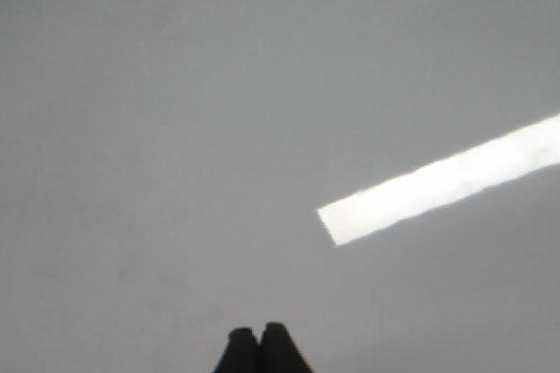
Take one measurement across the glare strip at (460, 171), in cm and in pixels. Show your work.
Physical size: about 2.4 cm
Opposite edges: (454, 154), (470, 195)
Size in pixels = sqrt((470 - 454)^2 + (195 - 154)^2) = 44 px
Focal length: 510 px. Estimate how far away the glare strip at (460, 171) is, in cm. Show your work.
Depth = focal length * physical size / size in pixels = 510 * 2.4 / 44 = 27.8 cm
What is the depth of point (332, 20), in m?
0.338
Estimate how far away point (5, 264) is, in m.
0.385
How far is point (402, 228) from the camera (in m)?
0.268
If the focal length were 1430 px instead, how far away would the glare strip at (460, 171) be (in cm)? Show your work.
Depth = focal length * physical size / size in pixels = 1430 * 2.4 / 44 = 78.0 cm
